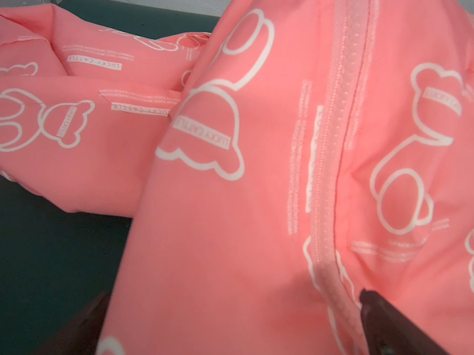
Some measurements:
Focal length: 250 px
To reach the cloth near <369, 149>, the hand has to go right.
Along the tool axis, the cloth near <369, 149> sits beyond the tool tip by 4 centimeters.
